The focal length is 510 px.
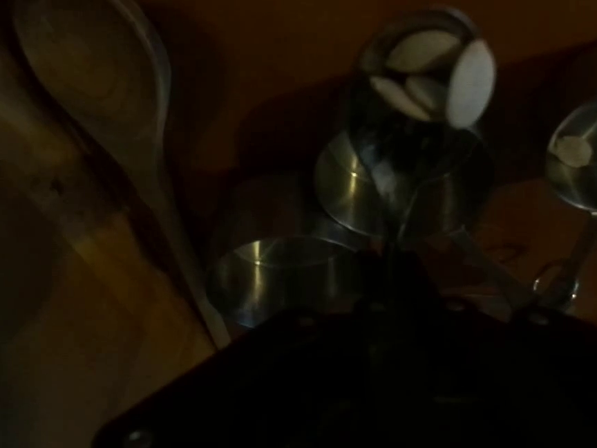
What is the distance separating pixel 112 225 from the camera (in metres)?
0.271

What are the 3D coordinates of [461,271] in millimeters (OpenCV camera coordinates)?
(94, 27, 293)

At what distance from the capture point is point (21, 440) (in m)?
0.209

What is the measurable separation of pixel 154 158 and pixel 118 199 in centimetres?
4.9

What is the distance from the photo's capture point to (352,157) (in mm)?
207

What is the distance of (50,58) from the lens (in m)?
0.198

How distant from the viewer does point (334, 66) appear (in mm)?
198

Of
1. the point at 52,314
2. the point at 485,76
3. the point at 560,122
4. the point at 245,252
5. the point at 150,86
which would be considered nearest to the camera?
the point at 485,76

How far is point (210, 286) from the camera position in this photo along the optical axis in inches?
9.72

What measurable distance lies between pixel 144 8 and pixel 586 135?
17.9 centimetres

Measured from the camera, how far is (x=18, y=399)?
0.680 ft

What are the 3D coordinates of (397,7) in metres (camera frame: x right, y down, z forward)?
(0.035, -0.076, 0.177)

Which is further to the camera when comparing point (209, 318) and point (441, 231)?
point (209, 318)

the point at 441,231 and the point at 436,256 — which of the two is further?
the point at 436,256

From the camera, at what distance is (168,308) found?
330 mm

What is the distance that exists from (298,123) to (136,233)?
12.7 cm

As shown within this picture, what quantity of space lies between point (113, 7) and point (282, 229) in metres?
0.104
